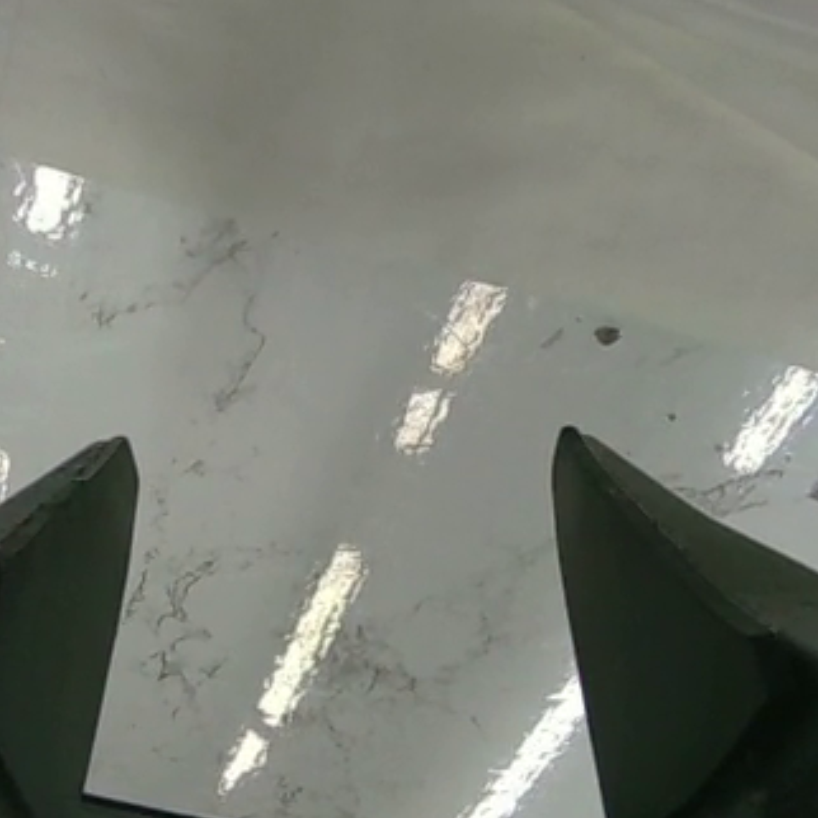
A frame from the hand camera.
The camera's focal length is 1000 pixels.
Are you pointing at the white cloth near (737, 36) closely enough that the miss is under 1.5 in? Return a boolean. False
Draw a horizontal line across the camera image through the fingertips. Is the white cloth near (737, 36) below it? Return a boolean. False
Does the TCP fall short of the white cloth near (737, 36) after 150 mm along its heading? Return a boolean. False
